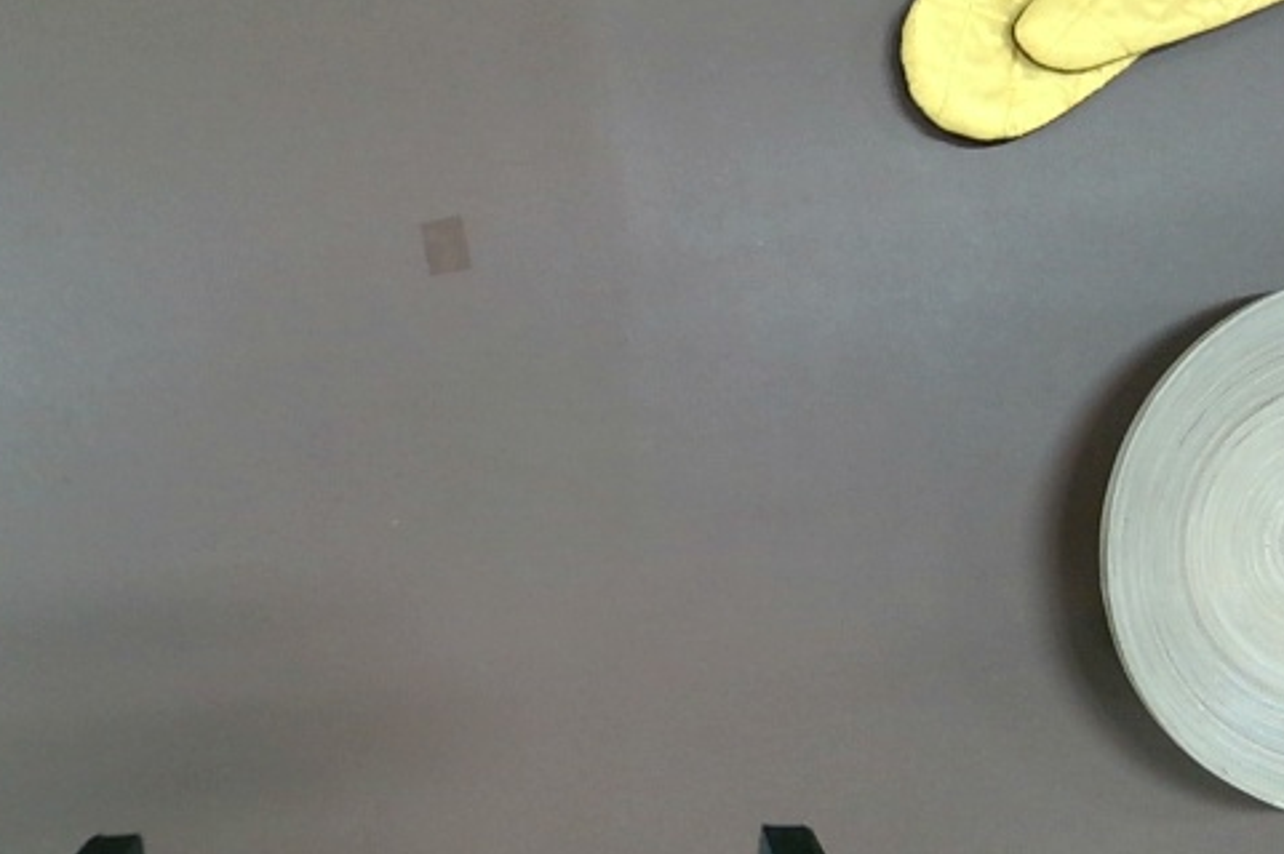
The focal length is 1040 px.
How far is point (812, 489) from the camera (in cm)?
58.6
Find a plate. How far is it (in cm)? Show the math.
Position in the image: (1237, 516)
Edge pixels: (1235, 313), (1235, 785)
Size in the image = 785 - 313 = 472 px
Physical size: about 25.7 cm
Distance = focal length * physical size / size in the image = 1040 * 25.7 / 472 = 56.6 cm
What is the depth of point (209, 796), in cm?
59.3
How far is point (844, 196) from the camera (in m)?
0.577
